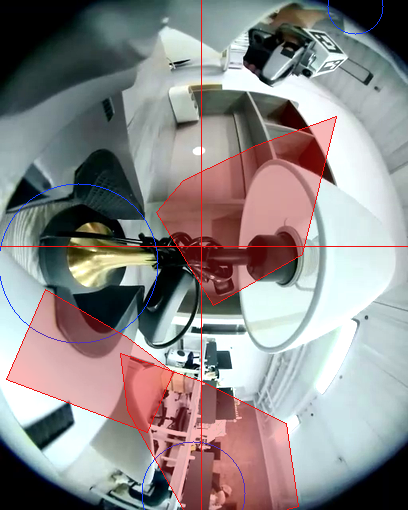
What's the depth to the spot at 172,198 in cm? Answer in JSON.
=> {"estimate_cm": 39.6}
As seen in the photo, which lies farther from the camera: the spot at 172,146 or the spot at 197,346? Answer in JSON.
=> {"estimate": "spot at 197,346"}
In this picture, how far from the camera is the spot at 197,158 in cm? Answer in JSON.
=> {"estimate_cm": 39.8}
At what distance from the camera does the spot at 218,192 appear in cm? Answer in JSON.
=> {"estimate_cm": 38.3}
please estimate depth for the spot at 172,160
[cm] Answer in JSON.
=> {"estimate_cm": 40.5}
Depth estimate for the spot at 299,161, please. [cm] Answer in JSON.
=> {"estimate_cm": 35.1}
